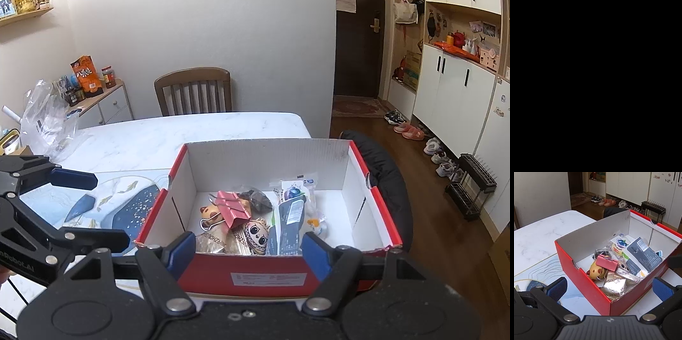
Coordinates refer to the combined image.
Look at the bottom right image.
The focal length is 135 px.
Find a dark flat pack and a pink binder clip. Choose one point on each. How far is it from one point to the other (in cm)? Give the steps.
Dark flat pack: pixel (644, 255), depth: about 31.7 cm
Pink binder clip: pixel (607, 264), depth: about 31.5 cm
Difference across the image: about 9.3 cm
Depth difference = 31.7 - 31.5 = 0.2 cm
Straight-line distance = sqrt(difference across the image^2 + depth difference^2) = sqrt(9.3^2 + 0.2^2) = 9.3 cm
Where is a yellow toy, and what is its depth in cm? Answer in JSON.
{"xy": [596, 272], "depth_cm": 31.4}
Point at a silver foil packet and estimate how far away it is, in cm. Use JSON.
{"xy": [616, 285], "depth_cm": 28.6}
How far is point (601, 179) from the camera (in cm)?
249.8
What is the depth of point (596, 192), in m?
2.820
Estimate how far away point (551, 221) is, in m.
0.582
